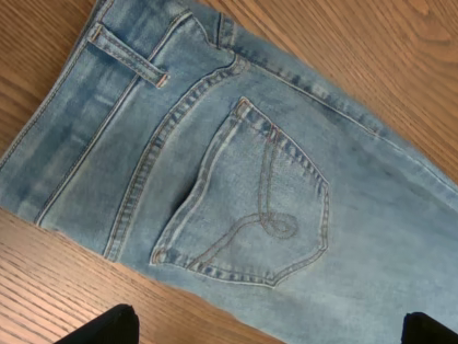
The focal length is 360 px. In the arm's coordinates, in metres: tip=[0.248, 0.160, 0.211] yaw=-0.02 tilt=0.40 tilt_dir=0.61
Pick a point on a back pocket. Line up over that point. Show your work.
Back pocket: at (248, 208)
Where the gripper would land: (190, 186)
Gap right in the image ~ 0.047 m
Gap up in the image ~ -0.022 m
Image right, in the arm's axes = (cos(yaw), sin(yaw)) = (cos(-0.02), sin(-0.02)) = (1.000, -0.020)
Image up, in the arm's axes = (-sin(yaw), cos(yaw)) = (0.020, 1.000)
Move = gap right * image right + gap up * image up = 0.047 * (1.000, -0.020) + (-0.022) * (0.020, 1.000) = (0.047, -0.023) m
Target = tip + move = (0.248, 0.160) + (0.047, -0.023) = (0.295, 0.137) m
Length of the move = sqrt(0.047**2 + (-0.023)**2) = 0.052 m
Lined up already (within 0.02 m)? 0.052 >= 0.02, so no
